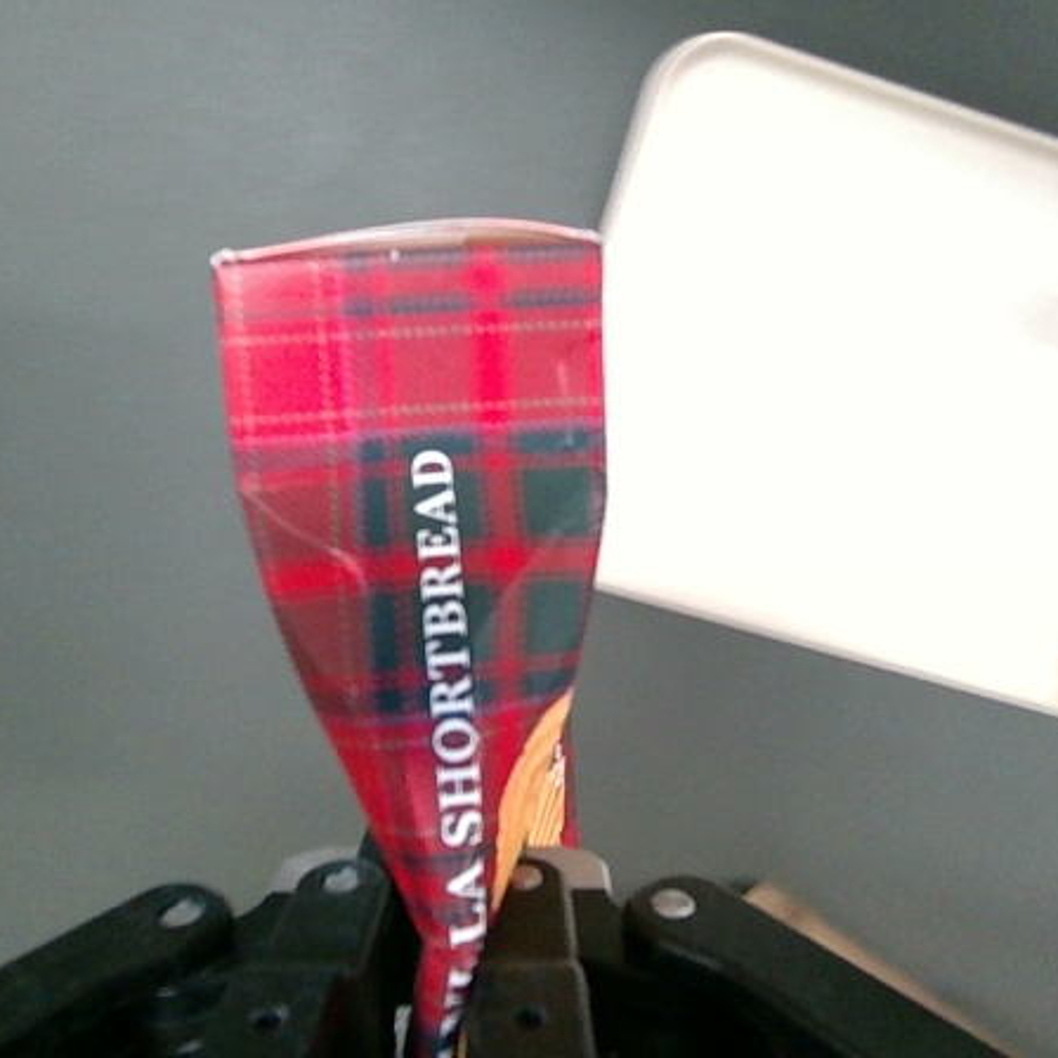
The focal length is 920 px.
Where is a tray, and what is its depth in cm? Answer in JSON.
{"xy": [863, 397], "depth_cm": 45.6}
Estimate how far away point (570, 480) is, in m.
0.10
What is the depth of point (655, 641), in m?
0.48
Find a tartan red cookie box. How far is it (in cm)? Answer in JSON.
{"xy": [426, 608], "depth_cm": 9.4}
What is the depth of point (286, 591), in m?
0.09
